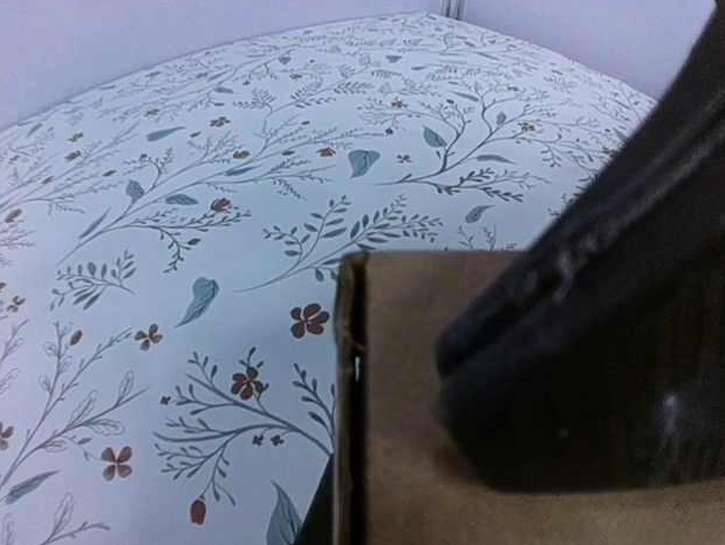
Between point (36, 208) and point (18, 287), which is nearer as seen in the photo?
point (18, 287)

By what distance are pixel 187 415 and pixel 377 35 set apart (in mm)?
504

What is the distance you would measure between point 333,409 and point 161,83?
382 mm

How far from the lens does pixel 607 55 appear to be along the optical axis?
0.468m

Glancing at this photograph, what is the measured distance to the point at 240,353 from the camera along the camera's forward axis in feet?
0.482

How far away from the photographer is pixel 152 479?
11.0 centimetres

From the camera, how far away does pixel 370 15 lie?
559 millimetres

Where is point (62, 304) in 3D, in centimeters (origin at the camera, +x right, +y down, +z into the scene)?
(-14.6, 1.6, 15.7)

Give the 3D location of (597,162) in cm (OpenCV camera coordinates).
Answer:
(17.9, -8.3, 26.0)

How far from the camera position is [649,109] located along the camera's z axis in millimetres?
365

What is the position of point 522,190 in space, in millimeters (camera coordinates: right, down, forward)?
(98, -50, 227)

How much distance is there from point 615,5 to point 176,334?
0.664 metres

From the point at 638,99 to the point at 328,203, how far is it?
448 mm

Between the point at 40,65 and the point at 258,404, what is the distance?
1.507ft

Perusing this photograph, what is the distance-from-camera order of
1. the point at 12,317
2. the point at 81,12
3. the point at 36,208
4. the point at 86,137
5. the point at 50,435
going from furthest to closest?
the point at 81,12 > the point at 86,137 > the point at 36,208 > the point at 12,317 > the point at 50,435

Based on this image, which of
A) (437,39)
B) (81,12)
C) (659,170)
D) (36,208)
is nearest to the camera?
(659,170)

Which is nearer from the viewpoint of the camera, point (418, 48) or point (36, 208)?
point (36, 208)

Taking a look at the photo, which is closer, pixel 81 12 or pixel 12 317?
pixel 12 317

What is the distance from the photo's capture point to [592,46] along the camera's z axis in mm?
479

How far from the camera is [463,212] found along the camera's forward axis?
0.684 feet

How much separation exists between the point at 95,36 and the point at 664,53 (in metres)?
0.736

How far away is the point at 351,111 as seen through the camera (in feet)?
0.951

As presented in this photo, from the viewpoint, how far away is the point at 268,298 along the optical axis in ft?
0.545
